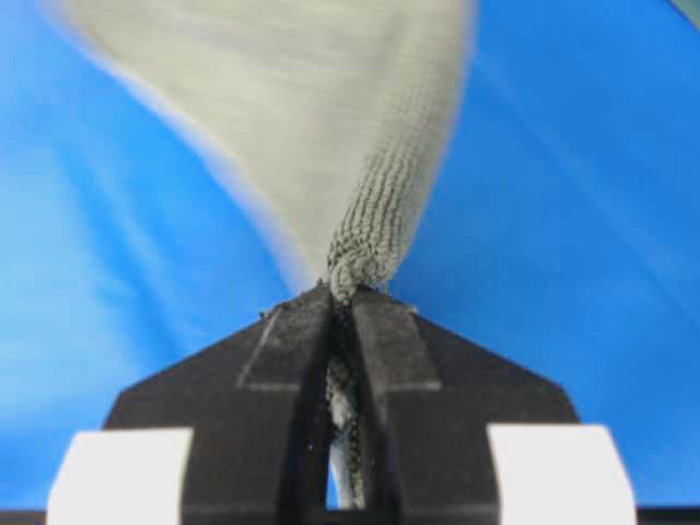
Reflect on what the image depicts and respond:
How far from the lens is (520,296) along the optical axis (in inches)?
16.86

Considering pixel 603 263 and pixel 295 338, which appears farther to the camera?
pixel 603 263

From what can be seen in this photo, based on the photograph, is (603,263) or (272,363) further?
(603,263)

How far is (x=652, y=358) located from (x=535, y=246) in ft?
0.31

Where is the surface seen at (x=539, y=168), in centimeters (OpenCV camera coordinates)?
(12.5, -6.7, 45.8)

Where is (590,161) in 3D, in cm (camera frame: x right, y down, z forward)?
(15.7, -7.1, 45.6)

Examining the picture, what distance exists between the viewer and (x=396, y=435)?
8.0 cm

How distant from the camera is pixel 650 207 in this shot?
1.436ft

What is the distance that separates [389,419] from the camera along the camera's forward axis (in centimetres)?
8.2

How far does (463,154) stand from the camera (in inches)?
18.40

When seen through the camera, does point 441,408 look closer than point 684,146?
Yes

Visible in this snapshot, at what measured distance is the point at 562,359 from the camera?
0.41m

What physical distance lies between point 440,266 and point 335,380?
12.30 inches

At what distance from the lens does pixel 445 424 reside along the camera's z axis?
0.259 ft

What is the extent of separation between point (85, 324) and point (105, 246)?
1.95 inches

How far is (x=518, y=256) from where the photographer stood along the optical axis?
17.23 inches

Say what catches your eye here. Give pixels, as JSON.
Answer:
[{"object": "towel", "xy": [361, 164]}]

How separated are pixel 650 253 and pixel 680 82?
0.425 feet
